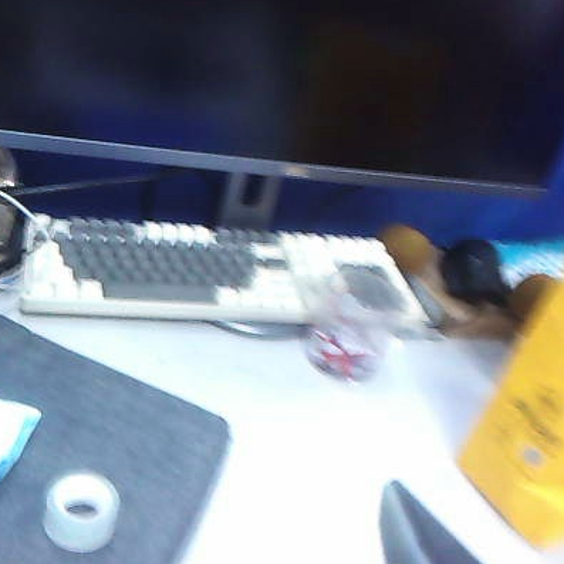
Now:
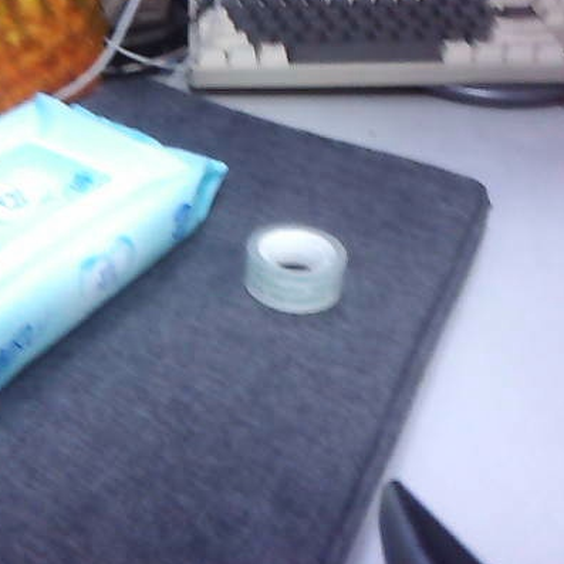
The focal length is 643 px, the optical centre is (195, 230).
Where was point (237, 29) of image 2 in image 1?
[65, 264]
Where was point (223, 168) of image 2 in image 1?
[39, 416]
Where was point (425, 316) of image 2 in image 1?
[169, 547]
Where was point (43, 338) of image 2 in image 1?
out of view
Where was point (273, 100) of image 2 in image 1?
[88, 323]
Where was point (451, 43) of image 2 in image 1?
[223, 289]
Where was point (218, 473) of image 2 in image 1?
out of view
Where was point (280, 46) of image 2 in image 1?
[97, 283]
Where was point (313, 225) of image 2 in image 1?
[100, 468]
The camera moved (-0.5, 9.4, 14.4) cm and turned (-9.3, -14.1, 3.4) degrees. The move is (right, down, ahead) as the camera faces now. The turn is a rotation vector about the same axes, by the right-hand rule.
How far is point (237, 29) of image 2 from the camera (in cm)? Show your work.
Same point in image 1: (65, 264)
Lens distortion: small
Without the rotation = (65, 264) rotated by (9.3, 14.1, -3.4) degrees = (224, 162)
Shift in y = 162 − 29 = 133 px
Pixels from centre = 162 − 230 = -68 px
Depth = (focal length × move down − pixels from centre × move ahead) / shift = (643 × 9.4 − (-68) × 14.4) / 133 = (6044.2 − (-979.2)) / 133 = 7023.4 / 133 = 52.8 cm
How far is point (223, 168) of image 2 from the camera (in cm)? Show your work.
Same point in image 1: (39, 416)
Lens distortion: small
Without the rotation = (39, 416) rotated by (9.3, 14.1, -3.4) degrees = (210, 307)
Shift in y = 307 − 168 = 139 px
Pixels from centre = 307 − 230 = 77 px
Depth = (focal length × move down − pixels from centre × move ahead) / shift = (643 × 9.4 − 77 × 14.4) / 139 = (6044.2 − 1108.8) / 139 = 4935.4 / 139 = 35.5 cm
